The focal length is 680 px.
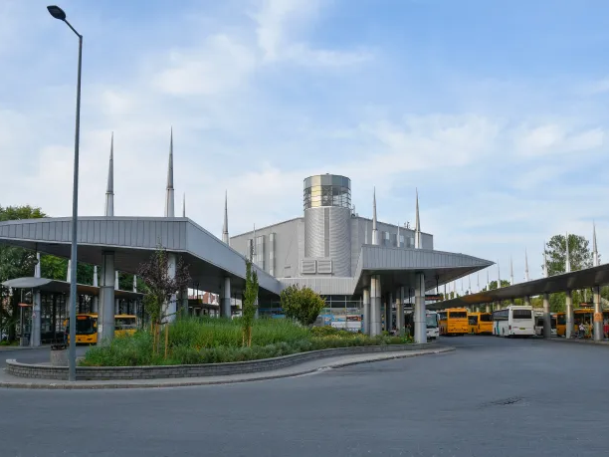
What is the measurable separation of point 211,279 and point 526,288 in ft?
113

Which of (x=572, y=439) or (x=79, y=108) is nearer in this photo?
(x=572, y=439)

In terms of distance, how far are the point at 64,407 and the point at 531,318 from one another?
5620cm

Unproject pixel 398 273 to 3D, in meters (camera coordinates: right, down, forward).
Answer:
(6.10, 2.91, 43.86)

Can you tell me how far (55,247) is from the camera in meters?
29.3

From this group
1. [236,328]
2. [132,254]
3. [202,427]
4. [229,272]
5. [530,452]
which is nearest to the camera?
[530,452]

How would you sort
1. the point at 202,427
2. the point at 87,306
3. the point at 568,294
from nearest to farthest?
1. the point at 202,427
2. the point at 568,294
3. the point at 87,306

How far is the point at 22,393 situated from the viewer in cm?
1663

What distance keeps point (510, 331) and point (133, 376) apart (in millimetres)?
51264

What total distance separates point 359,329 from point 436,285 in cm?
966

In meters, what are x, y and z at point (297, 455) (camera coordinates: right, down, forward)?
(-0.10, 2.93, 8.74)

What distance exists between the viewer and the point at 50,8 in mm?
18866

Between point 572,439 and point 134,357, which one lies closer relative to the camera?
point 572,439

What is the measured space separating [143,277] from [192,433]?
42.9 ft

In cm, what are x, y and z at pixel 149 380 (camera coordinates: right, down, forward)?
(-440, 433, 1930)

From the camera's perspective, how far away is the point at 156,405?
14.0m

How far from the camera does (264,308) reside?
79474mm

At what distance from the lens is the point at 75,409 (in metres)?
13.3

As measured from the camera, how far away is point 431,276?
4968 centimetres

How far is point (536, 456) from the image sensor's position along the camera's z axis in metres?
8.53

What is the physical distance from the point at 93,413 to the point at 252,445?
4650 millimetres

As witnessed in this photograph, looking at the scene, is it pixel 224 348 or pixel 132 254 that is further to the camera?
pixel 132 254

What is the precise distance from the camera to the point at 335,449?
9130mm
